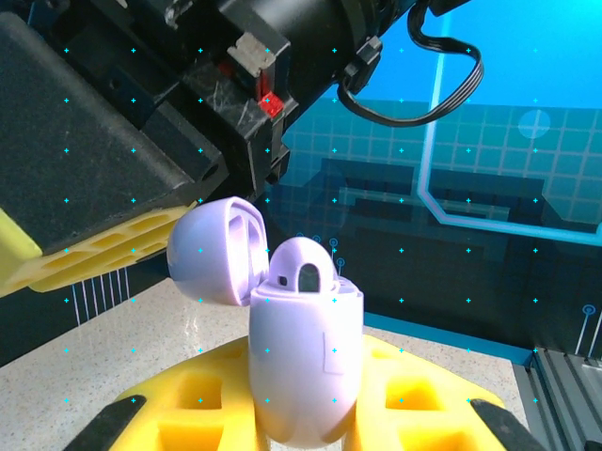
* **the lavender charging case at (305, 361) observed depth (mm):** 57
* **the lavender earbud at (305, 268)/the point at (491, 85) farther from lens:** point at (491, 85)
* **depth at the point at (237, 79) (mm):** 87
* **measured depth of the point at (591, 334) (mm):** 600
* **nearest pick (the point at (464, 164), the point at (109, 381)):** point at (109, 381)
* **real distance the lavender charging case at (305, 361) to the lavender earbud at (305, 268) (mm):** 15
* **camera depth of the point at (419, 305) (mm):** 700
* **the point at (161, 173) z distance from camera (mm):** 84
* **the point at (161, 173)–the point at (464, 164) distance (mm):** 619
